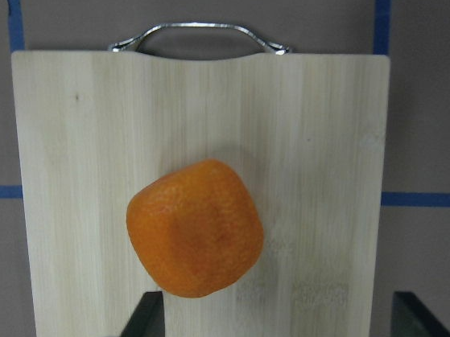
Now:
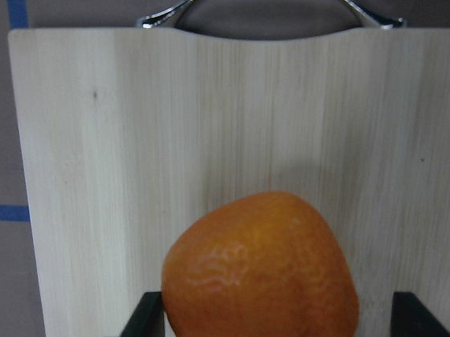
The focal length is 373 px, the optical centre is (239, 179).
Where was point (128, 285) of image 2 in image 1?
[101, 244]
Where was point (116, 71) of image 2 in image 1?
[93, 81]
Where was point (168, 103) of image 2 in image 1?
[132, 103]
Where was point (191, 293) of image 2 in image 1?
[149, 218]
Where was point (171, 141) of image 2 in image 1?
[134, 131]
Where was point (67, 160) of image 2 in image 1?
[54, 147]
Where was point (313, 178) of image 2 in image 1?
[236, 155]
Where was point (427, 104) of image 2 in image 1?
[307, 103]
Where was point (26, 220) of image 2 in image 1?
[17, 197]
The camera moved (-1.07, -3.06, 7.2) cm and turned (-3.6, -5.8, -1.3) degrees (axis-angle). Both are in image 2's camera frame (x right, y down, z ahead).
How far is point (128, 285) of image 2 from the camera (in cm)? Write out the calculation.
Match in image 1: (101, 244)
Lens distortion: small
Corrected for the turn = (101, 244) rotated by (3.6, 5.8, 1.3) degrees = (142, 216)
Shift in y = 216 − 285 = -69 px
Pixels from centre = 216 − 179 = 37 px
Depth = (focal length × move down − pixels from centre × move ahead) / shift = (373 × (-3.06) − 37 × 7.2) / (-69) = (-1141.38 − 266.4) / (-69) = -1407.78 / (-69) = 20.4 cm
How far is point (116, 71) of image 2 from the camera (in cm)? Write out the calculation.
Match in image 1: (93, 81)
Lens distortion: small
Corrected for the turn = (93, 81) rotated by (3.6, 5.8, 1.3) degrees = (135, 56)
Shift in x = 135 − 116 = 19 px
Pixels from centre = 135 − 239 = -104 px
Depth = (focal length × move right − pixels from centre × move ahead) / shift = (373 × (-1.07) − (-104) × 7.2) / 19 = (-399.11 − (-748.8)) / 19 = 349.69 / 19 = 18.4 cm
